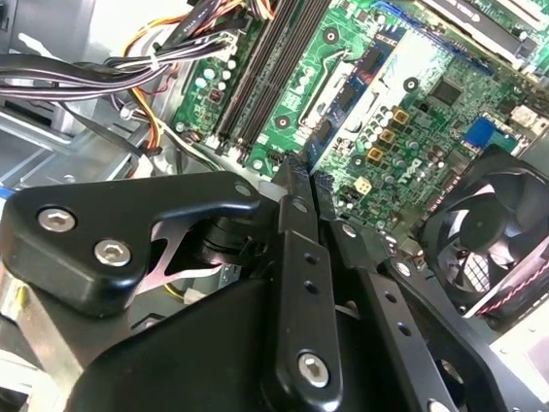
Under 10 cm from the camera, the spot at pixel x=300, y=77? No.
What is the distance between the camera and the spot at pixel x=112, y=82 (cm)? 23.0
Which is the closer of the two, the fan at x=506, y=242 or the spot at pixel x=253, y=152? fan at x=506, y=242
